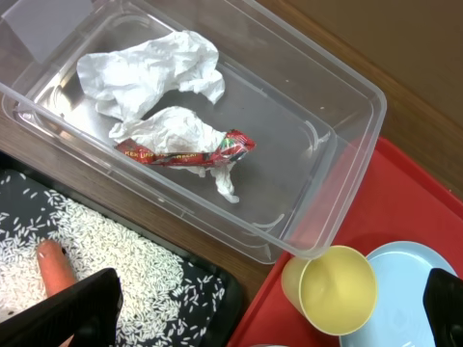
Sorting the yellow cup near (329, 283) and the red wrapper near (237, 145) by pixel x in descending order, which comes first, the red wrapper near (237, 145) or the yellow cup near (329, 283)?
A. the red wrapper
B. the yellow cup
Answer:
B. the yellow cup
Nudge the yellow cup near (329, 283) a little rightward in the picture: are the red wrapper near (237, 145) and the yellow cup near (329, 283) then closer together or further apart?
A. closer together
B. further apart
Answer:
B. further apart
